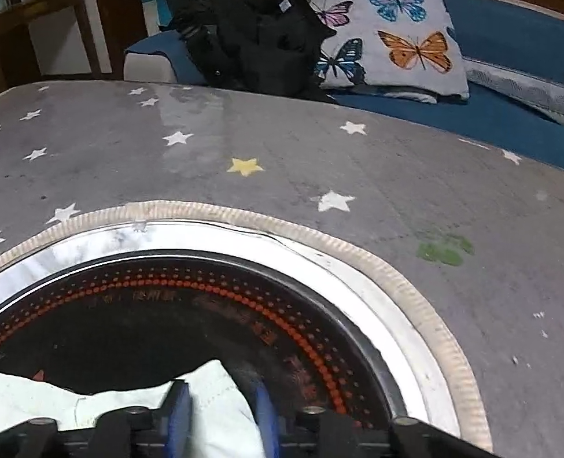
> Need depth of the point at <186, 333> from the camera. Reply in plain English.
19.2 cm from the camera.
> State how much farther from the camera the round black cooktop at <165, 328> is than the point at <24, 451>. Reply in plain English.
Close to 13.1 cm.
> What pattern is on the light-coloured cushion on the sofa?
The cushion has a pattern of colourful butterflies.
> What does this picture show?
It shows a pale cloth on a round black cooktop set in a grey, star-patterned table surface, with a blue sofa behind it.
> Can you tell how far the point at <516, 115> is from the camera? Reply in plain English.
Maybe 126.9 cm.
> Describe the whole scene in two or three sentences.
A grey table covering with stars surrounds a round black cooktop with red markings and a silver rim. A pale cloth lies over the cooktop near the dark gripper at the bottom edge. Behind the table is a blue sofa with a black item and a butterfly-patterned cushion on it.
